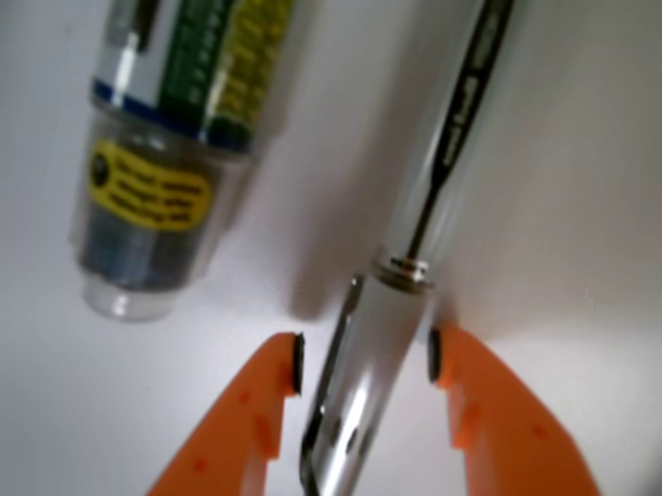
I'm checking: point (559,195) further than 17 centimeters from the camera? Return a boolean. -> False
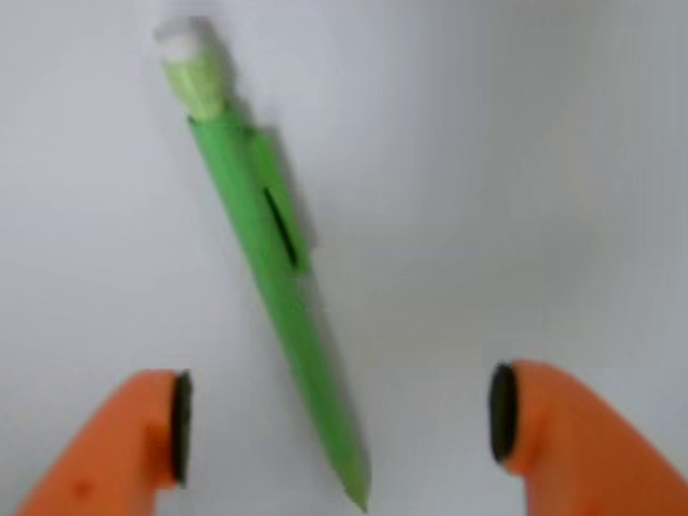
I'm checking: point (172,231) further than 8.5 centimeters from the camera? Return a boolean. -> True
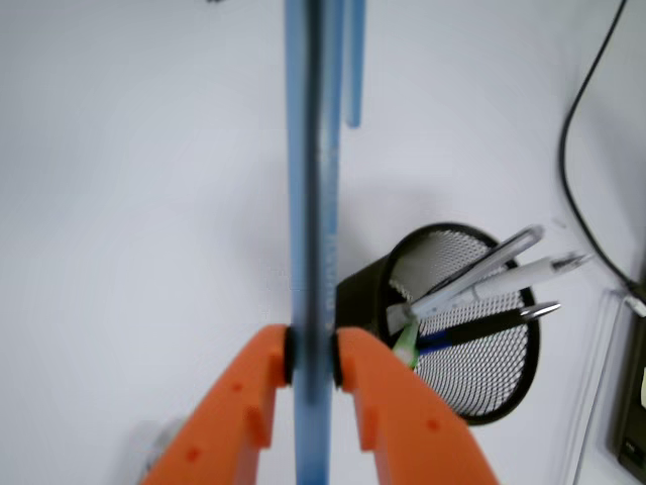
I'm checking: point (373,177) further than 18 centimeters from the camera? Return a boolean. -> True
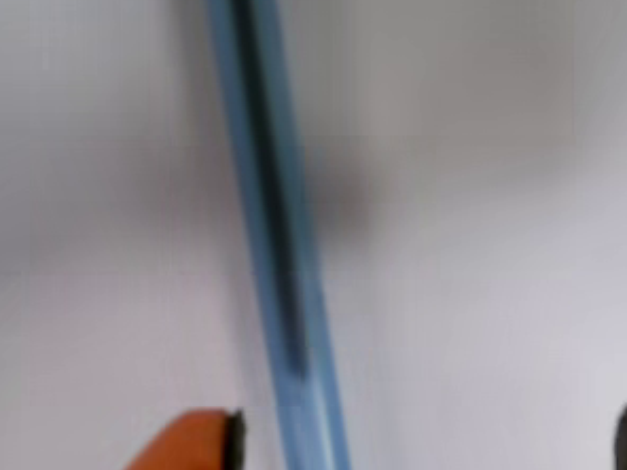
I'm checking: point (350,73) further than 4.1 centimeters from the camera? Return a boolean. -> True
